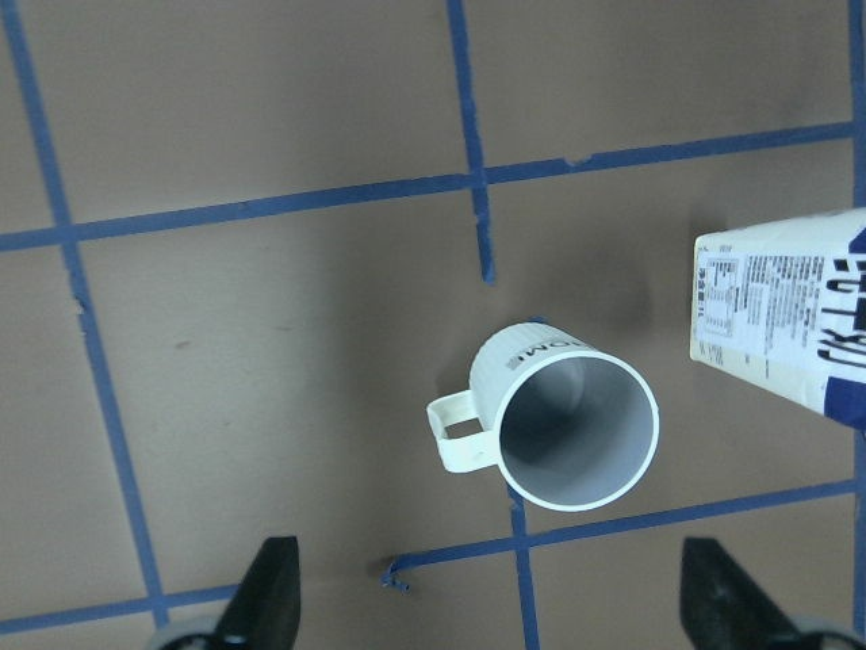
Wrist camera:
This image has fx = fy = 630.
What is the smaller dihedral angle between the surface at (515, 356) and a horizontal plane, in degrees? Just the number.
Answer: 89
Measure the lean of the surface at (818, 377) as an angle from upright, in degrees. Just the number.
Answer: 3
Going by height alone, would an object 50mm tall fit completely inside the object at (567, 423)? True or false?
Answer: true
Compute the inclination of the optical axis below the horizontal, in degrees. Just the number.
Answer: 80
